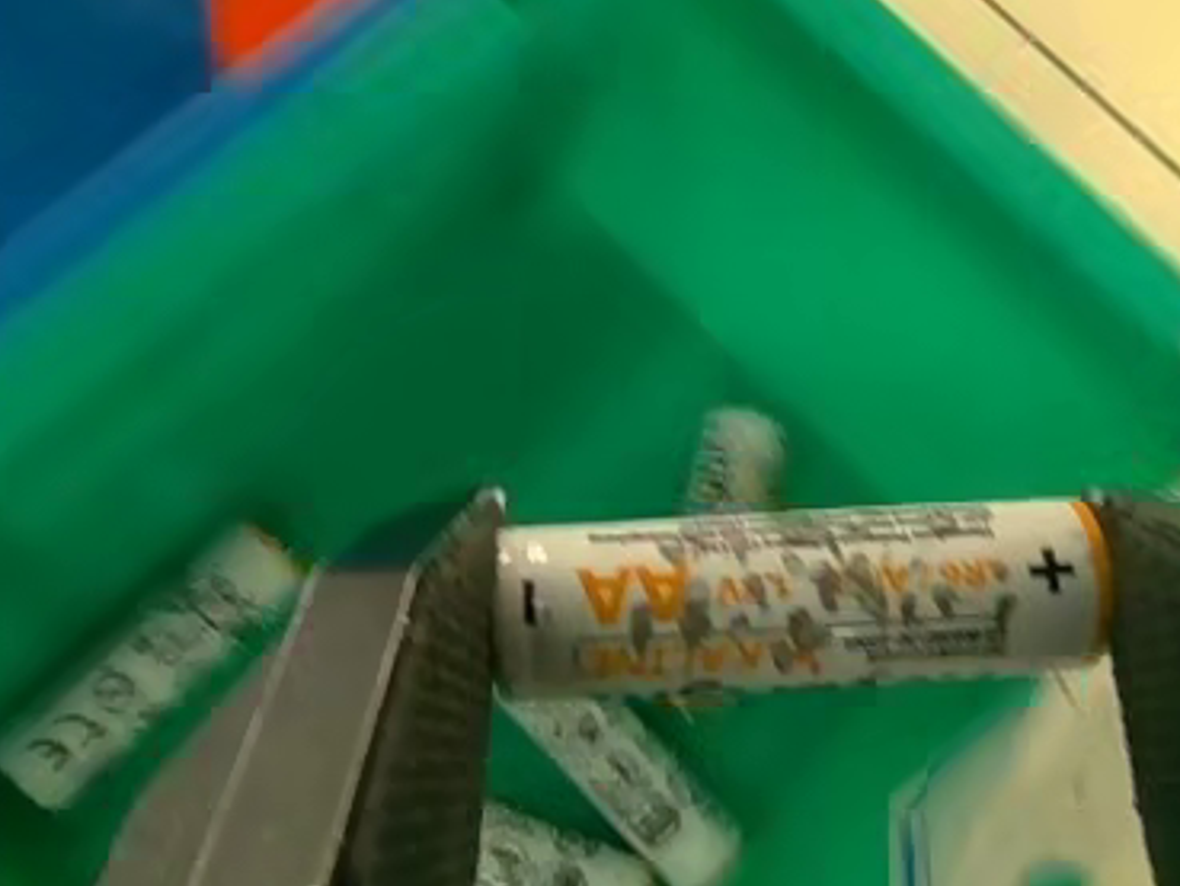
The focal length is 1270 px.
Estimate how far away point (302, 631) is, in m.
0.07
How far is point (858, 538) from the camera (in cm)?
9.7
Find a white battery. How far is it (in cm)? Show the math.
Position in the image: (916, 593)
Edge pixels: (798, 514), (806, 687)
Apparent span = √((806 − 798)² + (687 − 514)²) = 173 px
Real span ≈ 1.3 cm
Depth = focal length × real span / apparent span = 1270 × 1.3 / 173 = 9.5 cm
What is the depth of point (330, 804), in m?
0.06
